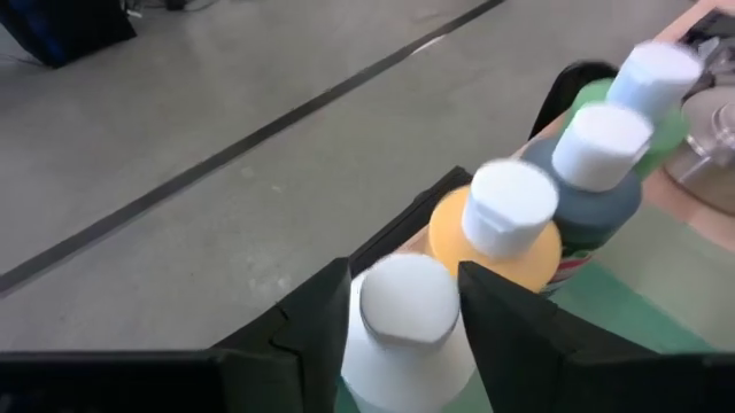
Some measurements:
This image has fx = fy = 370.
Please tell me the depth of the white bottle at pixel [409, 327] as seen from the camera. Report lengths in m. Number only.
0.094
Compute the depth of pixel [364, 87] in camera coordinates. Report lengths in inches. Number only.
68.7
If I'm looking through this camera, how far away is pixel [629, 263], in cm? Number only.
27.4
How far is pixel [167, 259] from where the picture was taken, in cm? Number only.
125.2
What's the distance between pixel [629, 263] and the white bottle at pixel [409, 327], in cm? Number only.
25.6
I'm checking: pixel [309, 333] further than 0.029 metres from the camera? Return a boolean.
True
